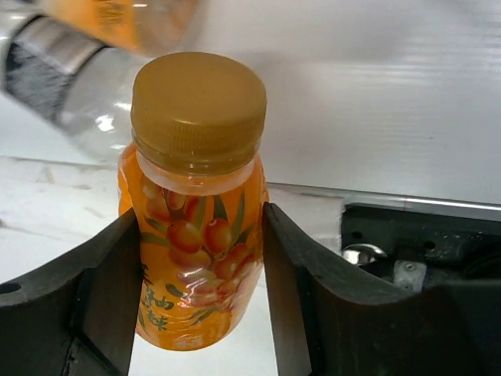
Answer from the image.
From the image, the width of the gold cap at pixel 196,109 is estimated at 4 centimeters.
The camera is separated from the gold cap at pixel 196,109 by 10 centimeters.
